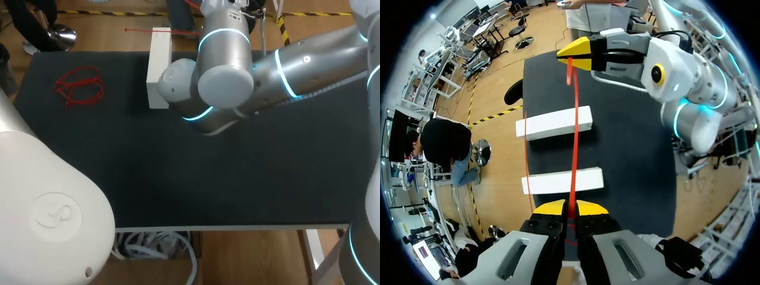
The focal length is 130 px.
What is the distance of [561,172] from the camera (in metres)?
0.501

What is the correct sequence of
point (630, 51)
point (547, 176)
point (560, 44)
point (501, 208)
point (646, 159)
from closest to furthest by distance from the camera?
1. point (630, 51)
2. point (547, 176)
3. point (646, 159)
4. point (501, 208)
5. point (560, 44)

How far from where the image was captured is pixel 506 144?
4.520ft

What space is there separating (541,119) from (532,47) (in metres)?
2.021

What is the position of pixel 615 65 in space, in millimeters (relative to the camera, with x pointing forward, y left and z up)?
(147, -62, 118)

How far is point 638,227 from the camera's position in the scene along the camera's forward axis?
0.446 metres

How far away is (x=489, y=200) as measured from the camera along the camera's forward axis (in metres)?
1.332

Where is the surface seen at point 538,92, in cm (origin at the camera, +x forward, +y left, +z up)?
(56.4, 17.1, 26.6)

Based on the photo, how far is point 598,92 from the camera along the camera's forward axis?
0.533m

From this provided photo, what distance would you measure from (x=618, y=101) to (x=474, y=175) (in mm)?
1779

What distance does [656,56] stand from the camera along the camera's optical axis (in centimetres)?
9.8

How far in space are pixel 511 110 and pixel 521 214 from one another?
4.228ft

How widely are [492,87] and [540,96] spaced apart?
162.7cm

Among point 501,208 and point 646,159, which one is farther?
point 501,208

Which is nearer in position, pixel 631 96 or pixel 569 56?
pixel 569 56

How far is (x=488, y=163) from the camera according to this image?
1.386 meters

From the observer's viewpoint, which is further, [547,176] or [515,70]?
[515,70]

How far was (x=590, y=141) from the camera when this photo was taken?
51.5cm

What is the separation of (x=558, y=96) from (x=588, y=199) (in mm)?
475

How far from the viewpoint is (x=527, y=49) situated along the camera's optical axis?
5.074 ft

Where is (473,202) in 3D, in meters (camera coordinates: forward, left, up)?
(1.364, 1.552, -0.863)

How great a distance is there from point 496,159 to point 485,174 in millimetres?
316

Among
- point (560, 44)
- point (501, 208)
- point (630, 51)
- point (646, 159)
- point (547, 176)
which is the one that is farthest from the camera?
point (560, 44)
